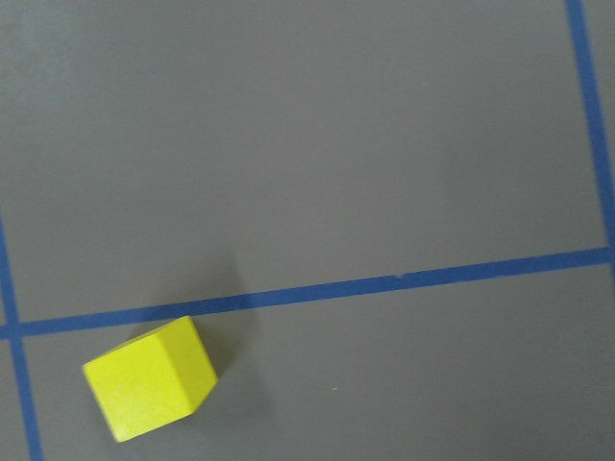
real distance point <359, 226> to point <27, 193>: 22.2 centimeters
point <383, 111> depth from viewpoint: 26.9 centimeters
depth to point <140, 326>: 29.3 centimeters
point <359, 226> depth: 27.5 centimeters
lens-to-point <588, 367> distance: 26.4 centimeters
